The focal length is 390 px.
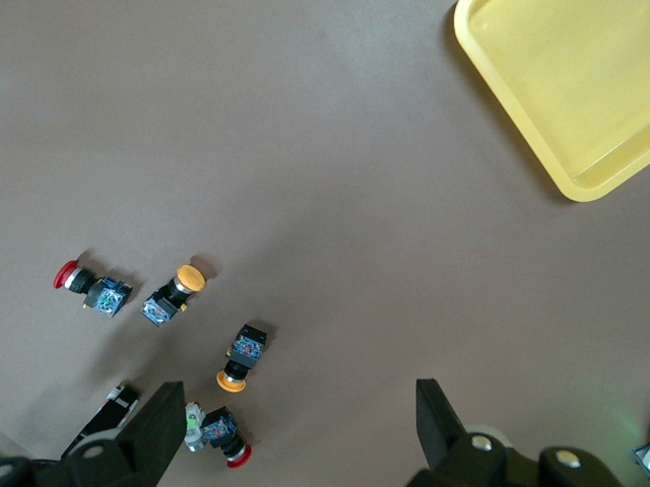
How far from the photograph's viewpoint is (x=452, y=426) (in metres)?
0.12

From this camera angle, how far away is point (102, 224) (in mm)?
471

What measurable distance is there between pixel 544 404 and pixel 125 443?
23.25 inches

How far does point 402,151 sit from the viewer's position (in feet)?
1.46

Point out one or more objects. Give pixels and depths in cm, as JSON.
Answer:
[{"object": "yellow tray", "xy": [569, 85], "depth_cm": 42.2}]

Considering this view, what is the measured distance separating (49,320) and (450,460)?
0.57 m

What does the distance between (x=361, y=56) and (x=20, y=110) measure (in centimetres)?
37.9

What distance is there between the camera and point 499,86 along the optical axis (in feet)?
1.30

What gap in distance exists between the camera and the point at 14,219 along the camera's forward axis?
46.9 cm

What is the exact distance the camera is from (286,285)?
0.49 m

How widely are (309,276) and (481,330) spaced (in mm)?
237

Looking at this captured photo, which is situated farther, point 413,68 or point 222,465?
point 222,465

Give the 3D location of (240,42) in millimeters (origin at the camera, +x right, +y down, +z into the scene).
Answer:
(-92, -214, 410)

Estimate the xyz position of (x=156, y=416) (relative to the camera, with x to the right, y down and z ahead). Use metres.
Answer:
(-0.054, 0.055, 0.124)

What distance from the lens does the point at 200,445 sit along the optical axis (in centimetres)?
54.3

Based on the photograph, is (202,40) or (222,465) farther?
(222,465)

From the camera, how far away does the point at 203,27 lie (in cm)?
40.6
